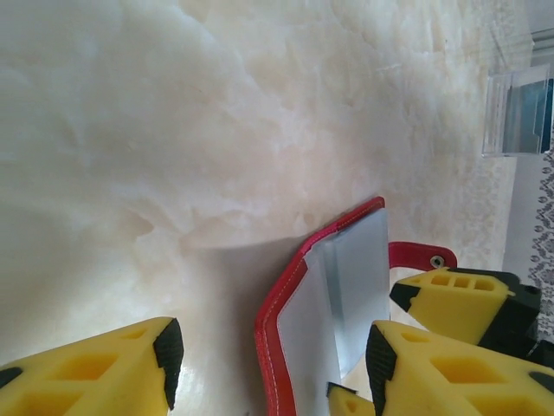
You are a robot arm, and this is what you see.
I want to know how far the spot at pixel (331, 15) is from the spot at pixel (383, 360). Answer in centimeters.
17.4 centimeters
Check whether the distance from the camera to the spot at pixel (383, 360) exceeds 3 centimeters.
yes
At what distance from the camera does the spot at pixel (523, 144) appear? Answer in centimeters.
41.7 centimeters
